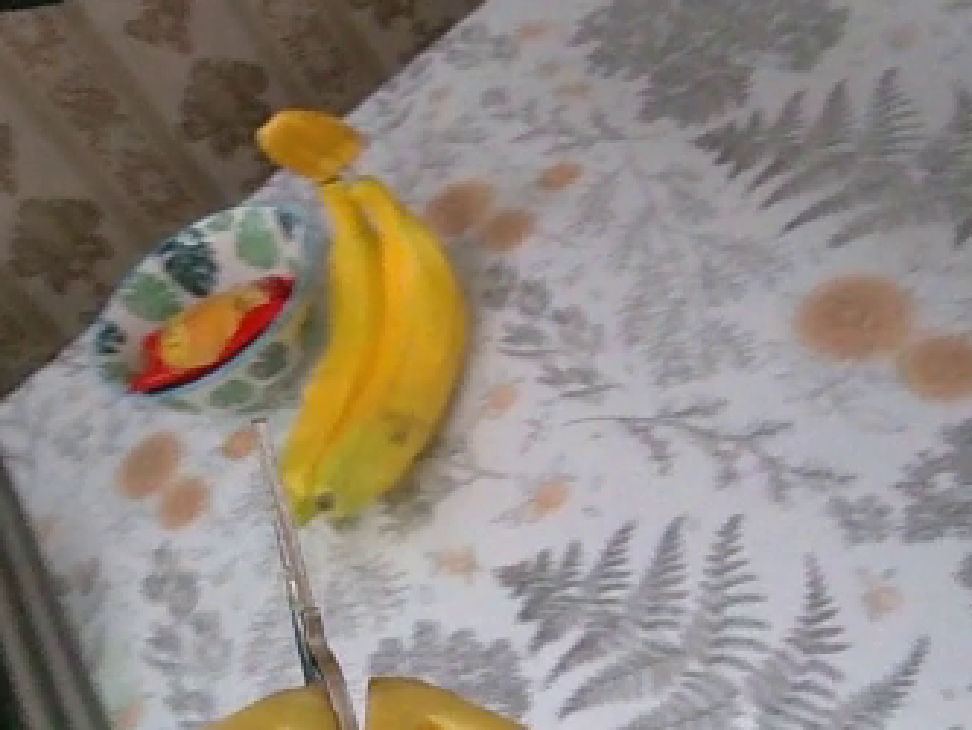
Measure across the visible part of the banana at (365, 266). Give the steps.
Actual span ≈ 16.0 cm
Edges: (357, 134), (380, 498)
Apparent span = √((380 - 357)² + (498 - 134)²) = 365 px
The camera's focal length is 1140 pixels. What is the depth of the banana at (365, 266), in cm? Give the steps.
Depth = focal length × actual span / apparent span = 1140 × 16.0 / 365 = 50.0 cm
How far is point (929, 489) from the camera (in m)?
0.364
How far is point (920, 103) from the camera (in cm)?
47.5
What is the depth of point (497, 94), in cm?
63.8
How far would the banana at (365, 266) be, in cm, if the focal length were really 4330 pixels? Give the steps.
Depth = focal length × actual span / apparent span = 4330 × 16.0 / 365 = 189.8 cm
